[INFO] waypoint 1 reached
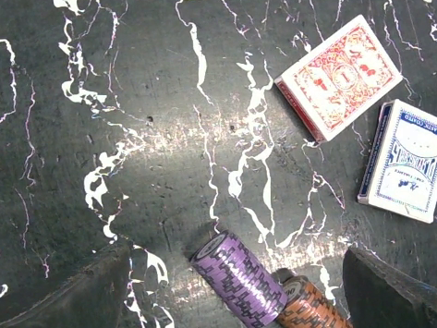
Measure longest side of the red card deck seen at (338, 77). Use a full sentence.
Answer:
Measured end to end, the red card deck seen at (338, 77) is approximately 3.7 in.
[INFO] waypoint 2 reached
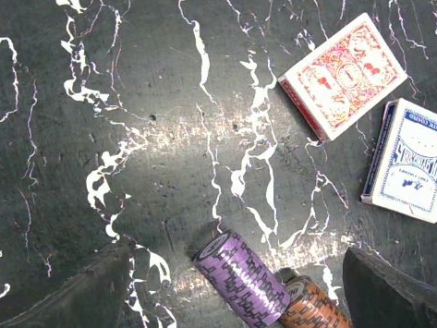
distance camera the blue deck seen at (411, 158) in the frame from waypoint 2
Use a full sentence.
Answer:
The distance from the camera to the blue deck seen at (411, 158) in the frame from waypoint 2 is 13.3 in.
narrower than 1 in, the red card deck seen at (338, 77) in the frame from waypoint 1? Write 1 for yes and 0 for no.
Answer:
0
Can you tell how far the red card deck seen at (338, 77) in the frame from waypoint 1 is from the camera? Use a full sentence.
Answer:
Judging by eye, the red card deck seen at (338, 77) in the frame from waypoint 1 is 12.7 in from the camera.
